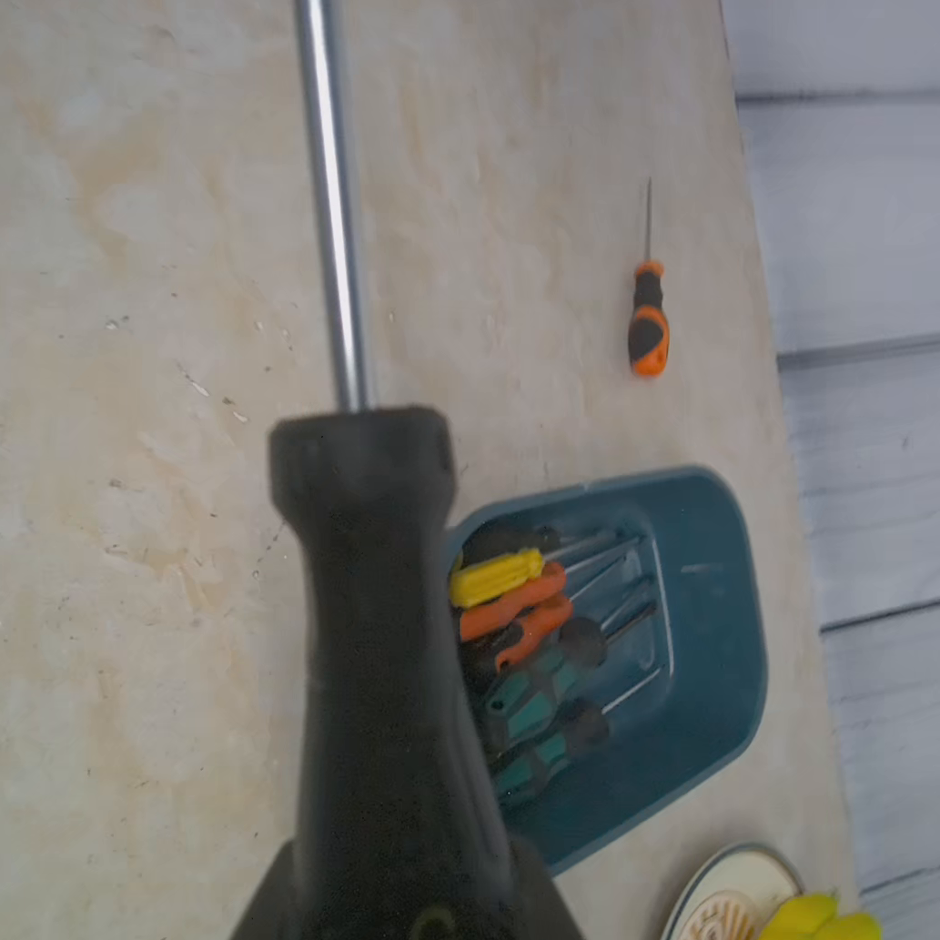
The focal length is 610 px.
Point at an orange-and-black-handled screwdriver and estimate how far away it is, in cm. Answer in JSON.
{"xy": [646, 340], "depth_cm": 41.9}
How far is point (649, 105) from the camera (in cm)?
47.3
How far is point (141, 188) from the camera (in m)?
0.271
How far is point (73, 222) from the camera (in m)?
0.256
